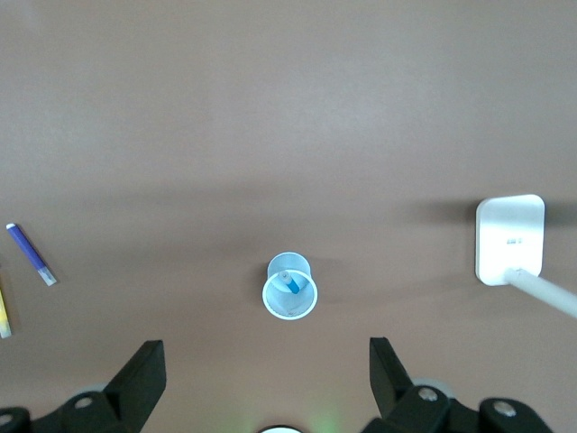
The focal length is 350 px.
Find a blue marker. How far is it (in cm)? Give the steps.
Location: (19, 236)
Endpoints: (9, 224), (53, 284)
Size in the image = sqrt((53 - 9)^2 + (284 - 224)^2) = 74 px
Actual size: about 13.3 cm
Distance from the camera = focal length * actual size / size in the image = 350 * 13.3 / 74 = 62.9 cm
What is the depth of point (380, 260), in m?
0.664
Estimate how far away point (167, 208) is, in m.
0.641
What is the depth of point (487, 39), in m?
0.585
